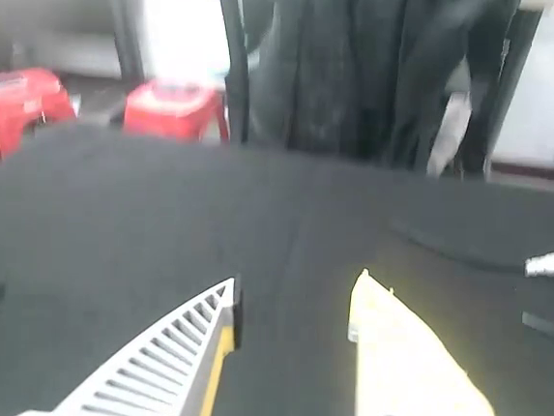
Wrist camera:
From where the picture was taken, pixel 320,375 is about 12.7 inches away.
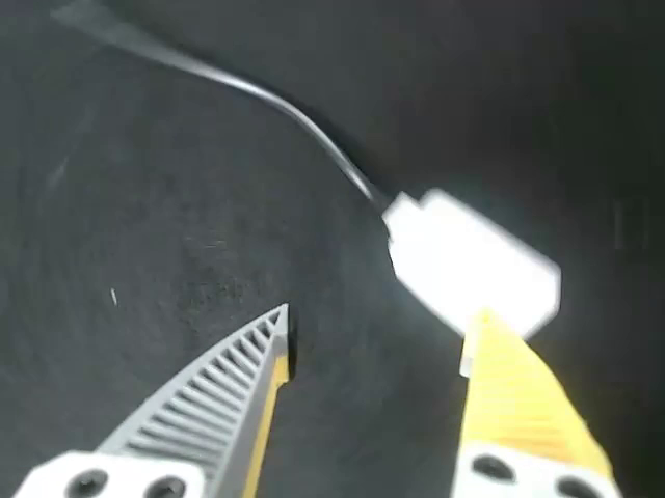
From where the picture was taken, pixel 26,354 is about 8.1 inches away.
